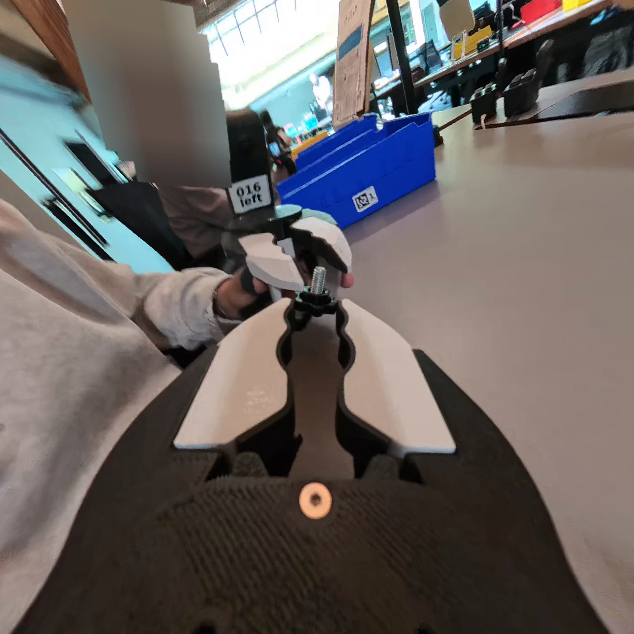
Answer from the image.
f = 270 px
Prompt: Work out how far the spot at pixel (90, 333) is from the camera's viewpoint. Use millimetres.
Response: 245 millimetres from the camera.

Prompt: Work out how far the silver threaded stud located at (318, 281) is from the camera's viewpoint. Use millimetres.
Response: 131 millimetres from the camera.

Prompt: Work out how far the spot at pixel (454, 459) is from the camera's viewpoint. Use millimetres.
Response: 62 millimetres from the camera.

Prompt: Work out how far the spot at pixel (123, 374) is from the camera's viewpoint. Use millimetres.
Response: 263 millimetres from the camera.

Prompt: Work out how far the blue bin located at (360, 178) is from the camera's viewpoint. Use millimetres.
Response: 454 millimetres from the camera.

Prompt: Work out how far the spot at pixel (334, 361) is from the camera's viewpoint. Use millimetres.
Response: 257 millimetres from the camera.

